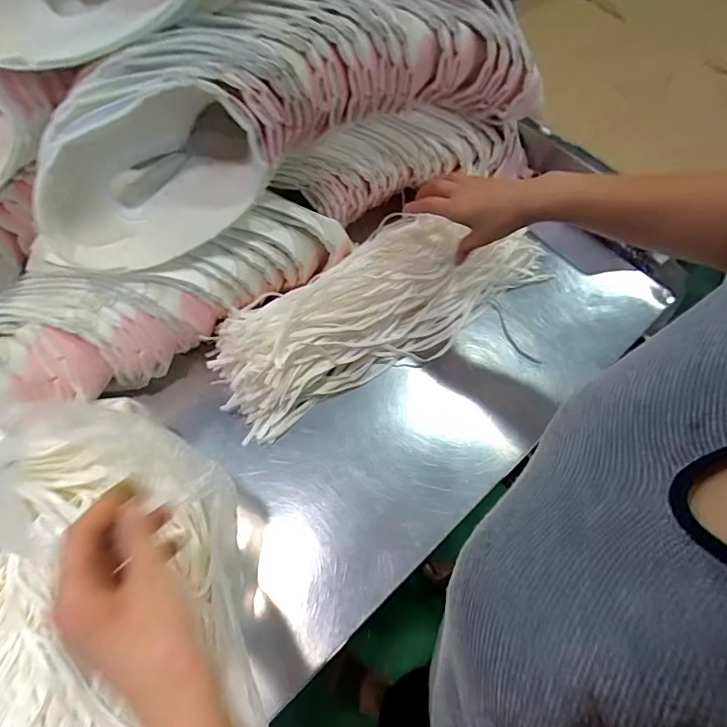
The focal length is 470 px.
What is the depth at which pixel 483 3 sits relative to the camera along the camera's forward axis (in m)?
0.561

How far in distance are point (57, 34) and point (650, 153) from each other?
1.121m

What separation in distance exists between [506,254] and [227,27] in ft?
1.418

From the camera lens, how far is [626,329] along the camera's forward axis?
67.9cm

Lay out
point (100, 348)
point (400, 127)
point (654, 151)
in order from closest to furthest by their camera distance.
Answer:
point (100, 348) → point (400, 127) → point (654, 151)

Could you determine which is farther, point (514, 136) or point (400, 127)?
point (514, 136)

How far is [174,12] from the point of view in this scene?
441 mm

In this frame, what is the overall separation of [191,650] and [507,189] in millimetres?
459

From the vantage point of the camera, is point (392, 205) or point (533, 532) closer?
point (533, 532)

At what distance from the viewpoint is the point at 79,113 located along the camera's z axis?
42.9 cm

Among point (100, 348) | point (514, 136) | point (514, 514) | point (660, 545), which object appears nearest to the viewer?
point (660, 545)

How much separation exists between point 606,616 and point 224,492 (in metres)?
0.327

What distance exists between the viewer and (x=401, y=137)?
63.6 cm

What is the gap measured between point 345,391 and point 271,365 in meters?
0.109

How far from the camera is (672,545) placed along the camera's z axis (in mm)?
173

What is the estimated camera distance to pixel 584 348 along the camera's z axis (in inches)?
26.20

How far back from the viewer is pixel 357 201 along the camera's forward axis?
666 millimetres

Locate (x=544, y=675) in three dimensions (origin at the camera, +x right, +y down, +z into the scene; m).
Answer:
(0.067, 0.116, 0.174)

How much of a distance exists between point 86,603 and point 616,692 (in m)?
0.241

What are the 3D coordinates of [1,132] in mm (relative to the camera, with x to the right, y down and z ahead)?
(-372, -237, 481)

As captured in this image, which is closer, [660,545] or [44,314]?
[660,545]

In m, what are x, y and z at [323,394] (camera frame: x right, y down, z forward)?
(-0.050, 0.038, 0.580)

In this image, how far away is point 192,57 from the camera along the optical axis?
1.435ft
